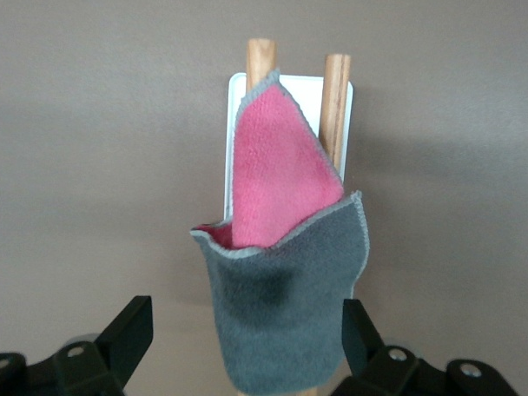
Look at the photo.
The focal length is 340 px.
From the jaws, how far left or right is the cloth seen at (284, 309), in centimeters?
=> Roughly 1.9 cm to the right for the cloth seen at (284, 309).
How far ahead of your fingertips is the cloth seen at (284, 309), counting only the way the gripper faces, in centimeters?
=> I'd say 3.2 cm.
